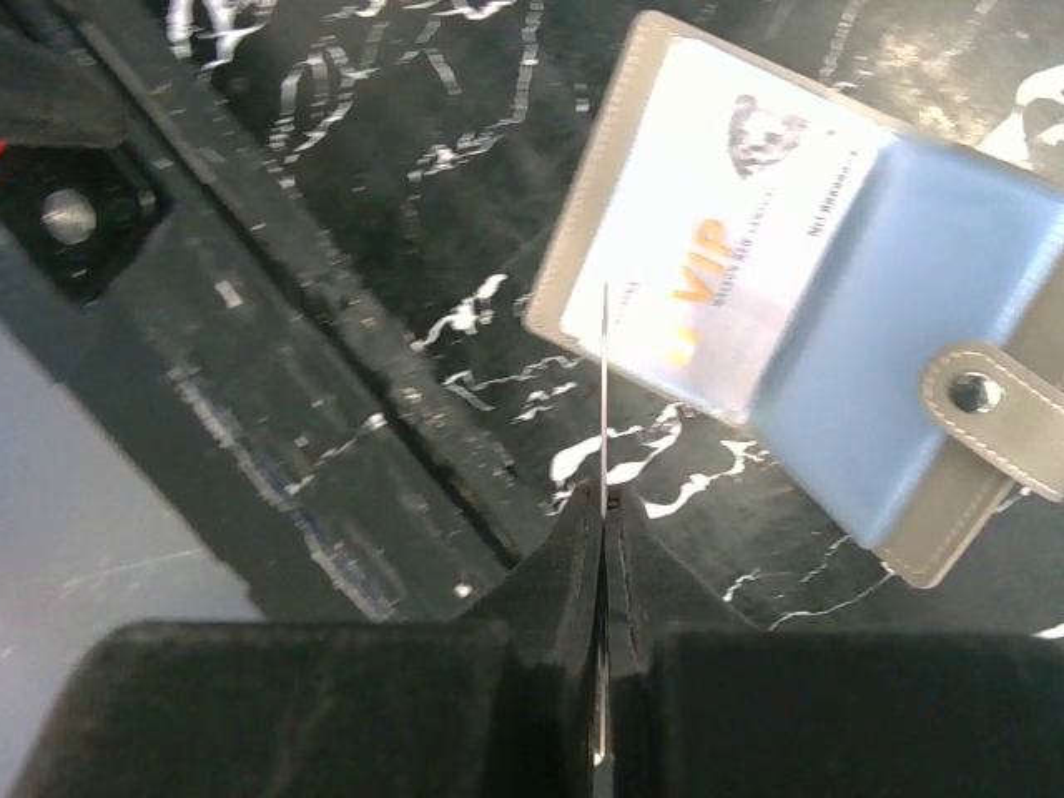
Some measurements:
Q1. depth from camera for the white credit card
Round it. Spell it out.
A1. twenty centimetres

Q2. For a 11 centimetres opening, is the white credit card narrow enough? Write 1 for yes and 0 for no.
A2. 1

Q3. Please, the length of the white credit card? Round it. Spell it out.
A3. ten centimetres

